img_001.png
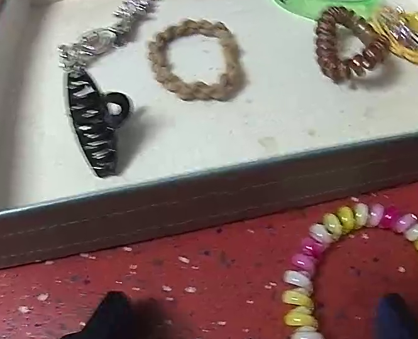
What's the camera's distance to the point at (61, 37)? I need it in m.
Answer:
Depth: 0.223 metres.
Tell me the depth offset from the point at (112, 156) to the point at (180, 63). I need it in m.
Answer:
Roughly 0.042 metres.
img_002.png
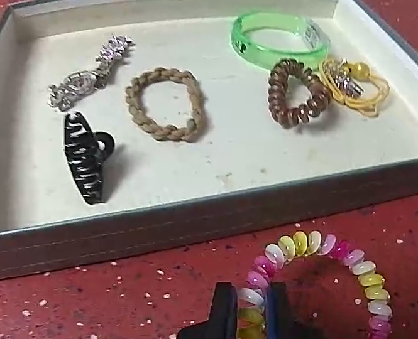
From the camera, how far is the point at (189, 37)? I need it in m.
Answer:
That's 0.287 metres.
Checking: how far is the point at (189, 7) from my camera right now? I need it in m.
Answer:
Its depth is about 0.301 metres.
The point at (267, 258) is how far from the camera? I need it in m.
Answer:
It's 0.139 metres away.
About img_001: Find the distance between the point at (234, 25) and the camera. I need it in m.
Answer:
Looks like 0.215 metres.
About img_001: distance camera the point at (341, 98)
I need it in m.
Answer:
Its depth is about 0.175 metres.
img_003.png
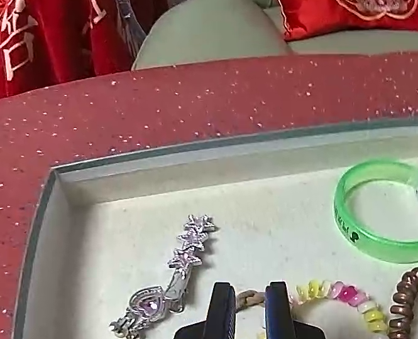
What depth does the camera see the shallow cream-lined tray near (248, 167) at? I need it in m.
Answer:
About 0.245 metres.
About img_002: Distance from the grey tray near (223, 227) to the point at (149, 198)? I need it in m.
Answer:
Roughly 0.042 metres in a straight line.
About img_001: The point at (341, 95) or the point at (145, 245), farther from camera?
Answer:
The point at (341, 95) sits farther back.
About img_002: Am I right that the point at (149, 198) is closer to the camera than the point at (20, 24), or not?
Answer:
Yes.
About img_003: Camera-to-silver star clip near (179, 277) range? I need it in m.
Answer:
I'd estimate 0.195 metres.
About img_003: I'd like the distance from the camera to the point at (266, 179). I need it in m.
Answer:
Around 0.250 metres.
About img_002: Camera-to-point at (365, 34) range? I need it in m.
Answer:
Roughly 0.299 metres.
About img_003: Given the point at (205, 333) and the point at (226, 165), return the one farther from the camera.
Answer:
The point at (226, 165) is further.
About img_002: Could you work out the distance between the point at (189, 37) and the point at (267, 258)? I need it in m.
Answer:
Roughly 0.204 metres in a straight line.
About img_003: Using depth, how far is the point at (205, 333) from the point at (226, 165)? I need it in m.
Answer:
About 0.161 metres apart.
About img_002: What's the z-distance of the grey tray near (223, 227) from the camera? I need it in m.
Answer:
0.168 metres or so.
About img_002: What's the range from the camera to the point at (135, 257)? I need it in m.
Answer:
It's about 0.170 metres away.
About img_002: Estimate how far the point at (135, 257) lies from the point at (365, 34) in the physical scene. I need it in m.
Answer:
Roughly 0.261 metres.
